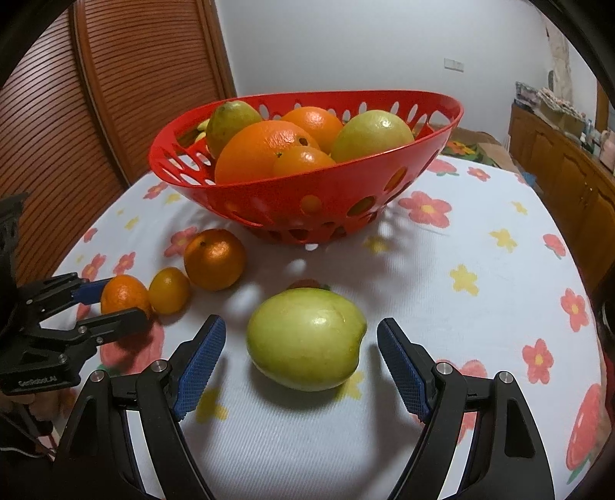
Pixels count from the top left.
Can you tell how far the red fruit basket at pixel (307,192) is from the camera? 3.7 in
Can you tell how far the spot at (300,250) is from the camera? 7.2 in
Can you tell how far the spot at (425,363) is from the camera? 3.0 in
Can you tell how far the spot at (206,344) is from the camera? 3.6 in
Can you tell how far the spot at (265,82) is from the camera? 66.6 in
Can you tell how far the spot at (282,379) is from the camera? 3.6 in
